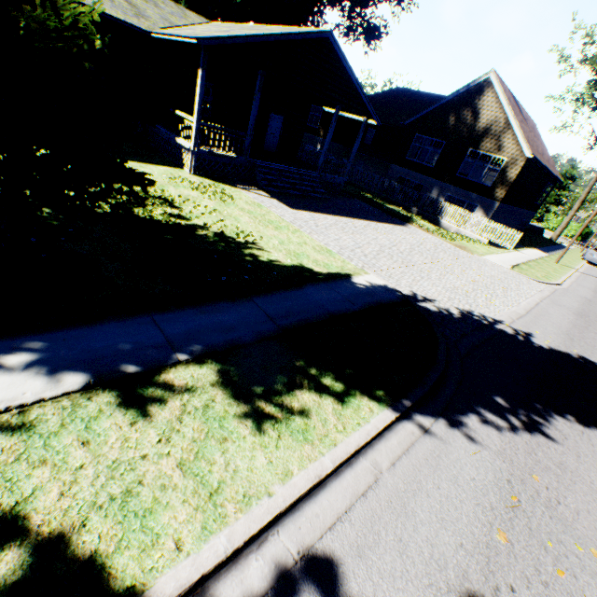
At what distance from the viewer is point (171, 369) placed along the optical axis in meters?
3.72

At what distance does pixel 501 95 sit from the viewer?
21.4m

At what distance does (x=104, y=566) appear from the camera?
2.11 meters

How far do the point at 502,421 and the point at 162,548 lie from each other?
16.8 ft

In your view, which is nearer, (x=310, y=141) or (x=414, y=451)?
(x=414, y=451)

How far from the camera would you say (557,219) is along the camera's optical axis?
168 ft

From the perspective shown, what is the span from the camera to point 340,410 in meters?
3.96

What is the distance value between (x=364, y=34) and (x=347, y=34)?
207cm

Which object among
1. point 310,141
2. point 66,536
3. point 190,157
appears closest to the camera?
point 66,536

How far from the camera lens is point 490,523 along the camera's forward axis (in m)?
3.35

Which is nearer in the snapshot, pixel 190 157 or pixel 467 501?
pixel 467 501

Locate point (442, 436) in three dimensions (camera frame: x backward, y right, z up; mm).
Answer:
(-4266, 2059, -1966)

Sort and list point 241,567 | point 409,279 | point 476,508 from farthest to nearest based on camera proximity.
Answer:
1. point 409,279
2. point 476,508
3. point 241,567

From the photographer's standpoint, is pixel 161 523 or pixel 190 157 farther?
pixel 190 157

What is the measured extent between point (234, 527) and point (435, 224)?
25.5 metres

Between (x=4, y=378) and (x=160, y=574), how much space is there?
8.14ft

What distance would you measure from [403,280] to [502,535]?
675 centimetres

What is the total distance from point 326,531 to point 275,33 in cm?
1501

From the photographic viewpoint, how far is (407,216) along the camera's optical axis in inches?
792

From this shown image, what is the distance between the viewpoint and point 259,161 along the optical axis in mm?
14336

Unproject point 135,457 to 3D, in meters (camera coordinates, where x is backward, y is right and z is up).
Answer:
(-2.76, -1.51, -1.47)

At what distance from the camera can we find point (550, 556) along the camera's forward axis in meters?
3.23

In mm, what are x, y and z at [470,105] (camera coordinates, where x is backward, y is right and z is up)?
(-23172, 13360, 14953)
